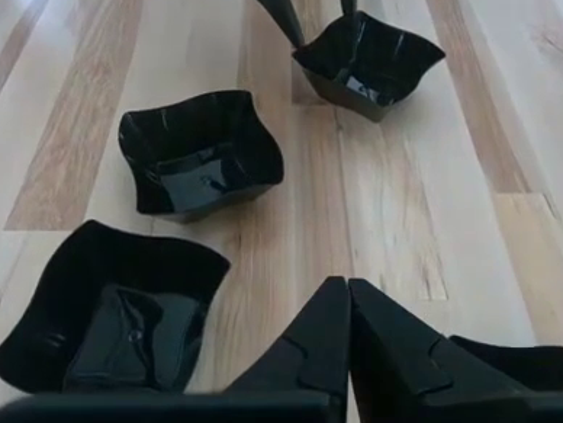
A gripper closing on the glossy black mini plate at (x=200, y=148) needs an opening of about 9.2 centimeters.
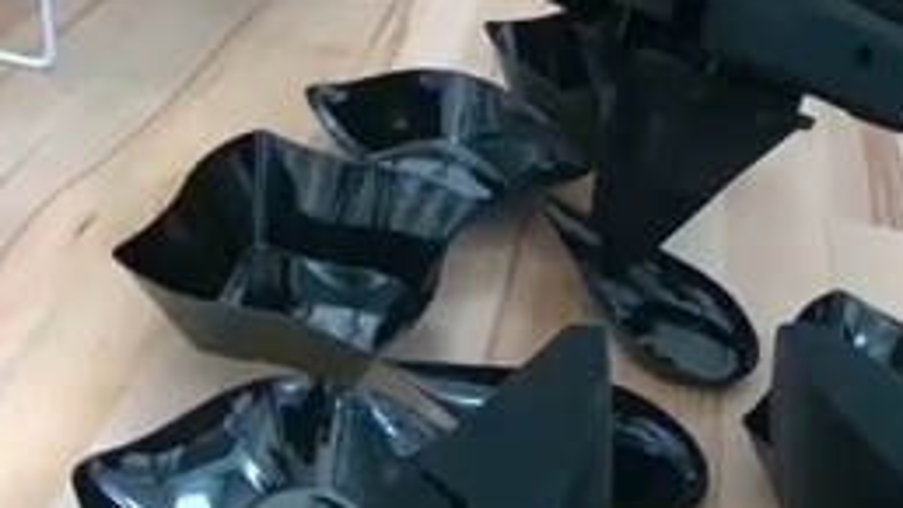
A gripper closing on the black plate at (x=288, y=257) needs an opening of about 9.1 centimeters.
